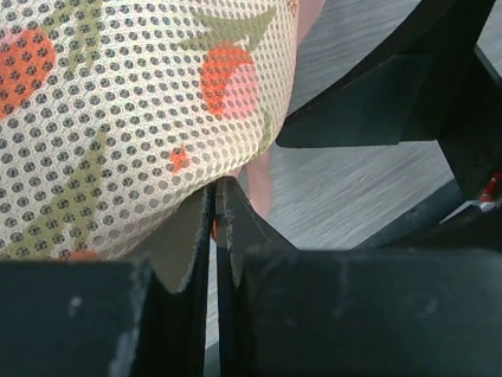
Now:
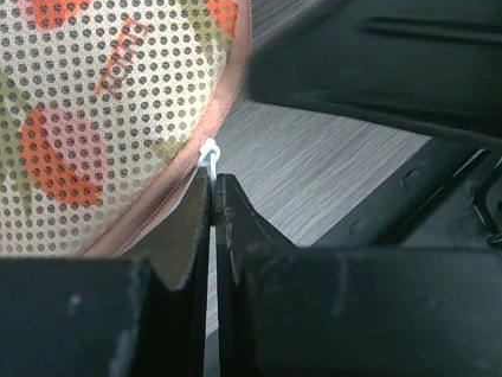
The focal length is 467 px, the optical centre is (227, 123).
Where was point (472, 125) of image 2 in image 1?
moved
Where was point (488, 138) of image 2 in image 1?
moved
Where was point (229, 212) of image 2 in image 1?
on the gripper
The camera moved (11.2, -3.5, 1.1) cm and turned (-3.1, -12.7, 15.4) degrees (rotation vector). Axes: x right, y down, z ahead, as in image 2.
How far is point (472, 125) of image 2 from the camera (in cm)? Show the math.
Match in image 1: it moved, so can't triangulate
Estimated depth ≈ 10.6 cm
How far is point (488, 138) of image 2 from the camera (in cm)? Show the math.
Match in image 1: it moved, so can't triangulate
Estimated depth ≈ 10.2 cm
